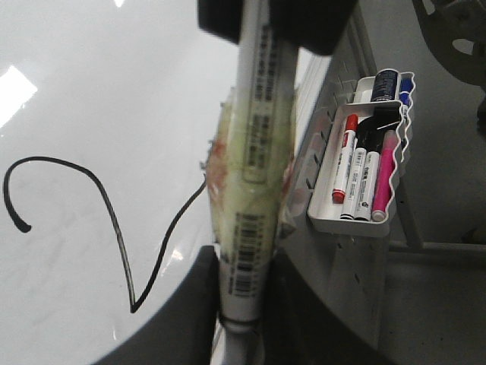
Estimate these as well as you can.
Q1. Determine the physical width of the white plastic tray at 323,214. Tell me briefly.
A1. Somewhere near 9.4 centimeters.

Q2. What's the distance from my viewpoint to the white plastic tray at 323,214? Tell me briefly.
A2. About 41.9 centimeters from the camera.

